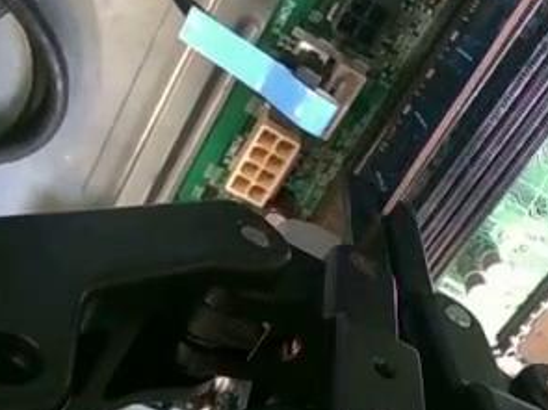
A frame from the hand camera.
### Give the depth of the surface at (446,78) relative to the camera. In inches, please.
5.9 inches

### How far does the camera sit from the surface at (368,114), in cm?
16.7 centimeters

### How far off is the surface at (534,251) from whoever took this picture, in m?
0.184 meters

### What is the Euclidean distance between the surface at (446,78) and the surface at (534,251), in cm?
5.9 centimeters

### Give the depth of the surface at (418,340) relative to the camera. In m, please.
0.115 meters

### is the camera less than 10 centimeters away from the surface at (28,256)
yes

